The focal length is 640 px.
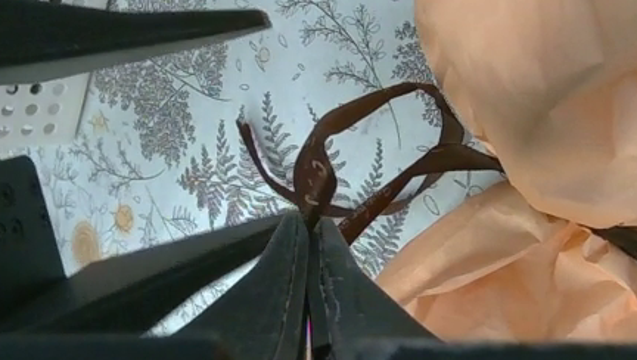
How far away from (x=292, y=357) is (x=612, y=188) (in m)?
0.115

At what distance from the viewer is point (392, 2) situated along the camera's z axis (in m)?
0.268

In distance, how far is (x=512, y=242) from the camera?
18.9cm

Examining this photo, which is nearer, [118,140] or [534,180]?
[534,180]

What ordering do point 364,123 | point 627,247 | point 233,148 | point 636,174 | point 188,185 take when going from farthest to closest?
1. point 188,185
2. point 233,148
3. point 364,123
4. point 627,247
5. point 636,174

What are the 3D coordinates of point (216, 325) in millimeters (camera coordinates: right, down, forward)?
(-13, 19, 84)

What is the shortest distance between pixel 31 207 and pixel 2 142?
24.8 centimetres

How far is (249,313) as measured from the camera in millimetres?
89

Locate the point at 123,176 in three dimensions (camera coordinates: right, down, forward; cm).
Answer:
(-12.6, -0.3, 41.0)

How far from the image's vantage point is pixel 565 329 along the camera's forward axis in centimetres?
18.8

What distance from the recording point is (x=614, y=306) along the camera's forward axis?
0.181 m

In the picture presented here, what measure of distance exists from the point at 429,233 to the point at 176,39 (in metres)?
0.102

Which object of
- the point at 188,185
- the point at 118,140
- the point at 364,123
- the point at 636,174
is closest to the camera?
the point at 636,174

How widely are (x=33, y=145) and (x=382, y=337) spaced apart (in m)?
0.395

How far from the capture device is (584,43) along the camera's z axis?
12.2 centimetres

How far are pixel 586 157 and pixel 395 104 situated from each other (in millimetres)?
126

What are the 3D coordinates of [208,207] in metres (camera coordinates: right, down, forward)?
(-0.061, 0.015, 0.356)

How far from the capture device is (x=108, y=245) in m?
0.426

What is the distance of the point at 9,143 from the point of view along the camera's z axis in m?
0.404

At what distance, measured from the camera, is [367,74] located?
279 mm

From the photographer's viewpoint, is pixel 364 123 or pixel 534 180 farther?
pixel 364 123

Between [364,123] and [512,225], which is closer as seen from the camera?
[512,225]

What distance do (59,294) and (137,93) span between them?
9.81 inches
